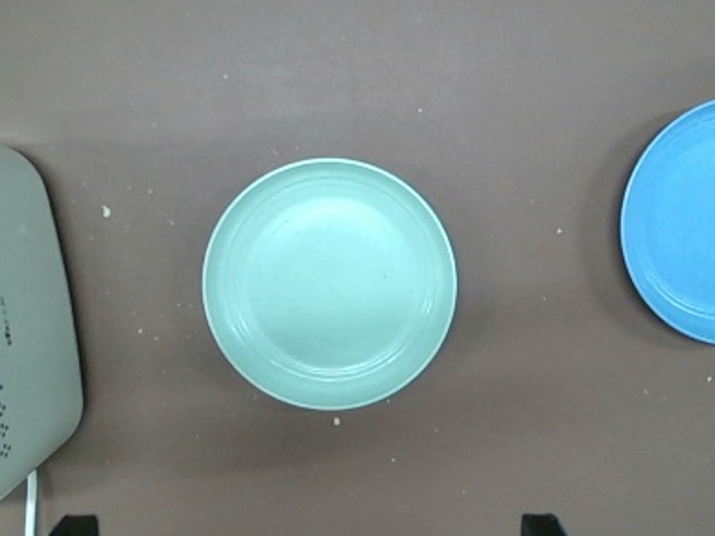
Estimate the distance that separates the surface at (x=474, y=280) and the surface at (x=550, y=527). Measure in centimetres. Return JSON. Answer: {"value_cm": 44.7}
How do the surface at (x=328, y=199) and the surface at (x=550, y=527) compare, which is closer to the camera? Return JSON. Answer: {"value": "surface at (x=550, y=527)"}
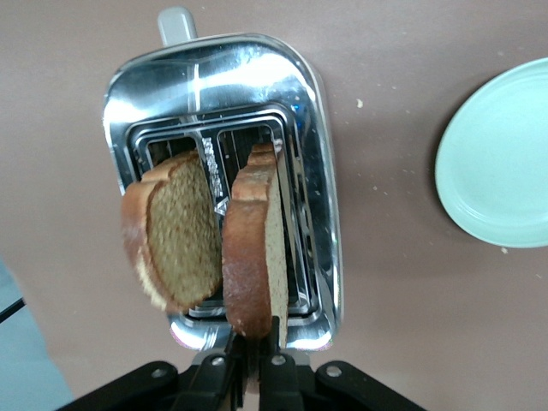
Estimate the distance that separates the surface at (x=225, y=57) and the surface at (x=342, y=143). Measure in centimetres. Return JSON. Answer: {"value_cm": 21.6}
How do the surface at (x=262, y=337) and the surface at (x=44, y=139) compare, which is closer to the camera? Return JSON. Answer: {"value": "surface at (x=262, y=337)"}
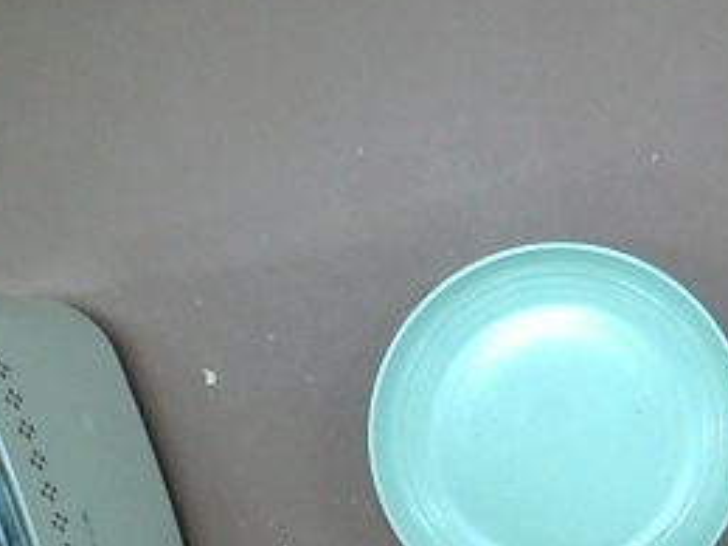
Estimate the distance that separates the surface at (x=389, y=479) and the surface at (x=645, y=392). Measure in centimetres. Return JSON. Answer: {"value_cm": 14.3}
